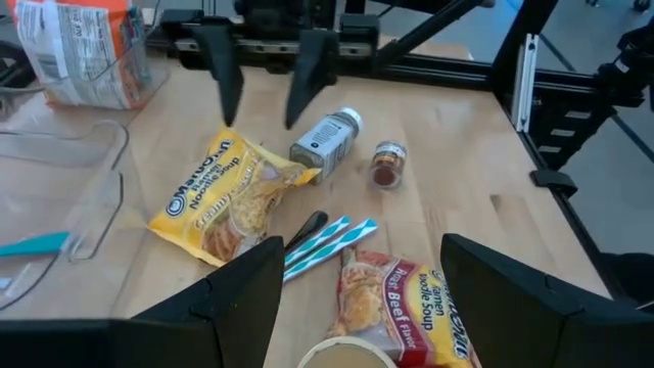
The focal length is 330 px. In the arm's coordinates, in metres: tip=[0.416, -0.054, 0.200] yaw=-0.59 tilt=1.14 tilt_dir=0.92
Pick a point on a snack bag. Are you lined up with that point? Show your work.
Snack bag: at (212, 220)
Spot straight below the gripper: (326, 345)
Offset right in the picture ≈ -0.097 m
Offset up in the picture ≈ 0.127 m
Picture right, in the arm's axes = (cos(yaw), sin(yaw)) = (cos(-0.59), sin(-0.59)) = (0.831, -0.556)
Picture up, in the arm's axes = (-sin(yaw), cos(yaw)) = (0.556, 0.831)
Move = offset right × picture right + offset up × picture up = -0.097 × (0.831, -0.556) + 0.127 × (0.556, 0.831) = (-0.010, 0.159) m
New position = tip + move = (0.416, -0.054) + (-0.010, 0.159) = (0.406, 0.105) m
Distance to move = √((-0.010)² + 0.159²) = 0.159 m
Lined up (within 0.02 m)? 0.159 ≥ 0.02, so no
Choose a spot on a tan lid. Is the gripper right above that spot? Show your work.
Tan lid: at (345, 352)
Spot straight below the gripper: (326, 345)
Offset right in the picture ≈ 0.012 m
Offset up in the picture ≈ 0.000 m
Picture right, in the arm's axes = (cos(yaw), sin(yaw)) = (cos(-0.59), sin(-0.59)) = (0.831, -0.556)
Picture up, in the arm's axes = (-sin(yaw), cos(yaw)) = (0.556, 0.831)
Move = offset right × picture right + offset up × picture up = 0.012 × (0.831, -0.556) + 0.000 × (0.556, 0.831) = (0.010, -0.007) m
New position = tip + move = (0.416, -0.054) + (0.010, -0.007) = (0.426, -0.061) m
Distance to move = √(0.010² + (-0.007)²) = 0.012 m
Lined up (within 0.02 m)? 0.012 < 0.02, so yes
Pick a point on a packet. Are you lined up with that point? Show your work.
Packet: at (78, 34)
Spot straight below the gripper: (326, 345)
Offset right in the picture ≈ -0.287 m
Offset up in the picture ≈ 0.321 m
Picture right, in the arm's axes = (cos(yaw), sin(yaw)) = (cos(-0.59), sin(-0.59)) = (0.831, -0.556)
Picture up, in the arm's axes = (-sin(yaw), cos(yaw)) = (0.556, 0.831)
Move = offset right × picture right + offset up × picture up = -0.287 × (0.831, -0.556) + 0.321 × (0.556, 0.831) = (-0.060, 0.426) m
New position = tip + move = (0.416, -0.054) + (-0.060, 0.426) = (0.356, 0.372) m
Distance to move = √((-0.060)² + 0.426²) = 0.430 m
Lined up (within 0.02 m)? 0.430 ≥ 0.02, so no
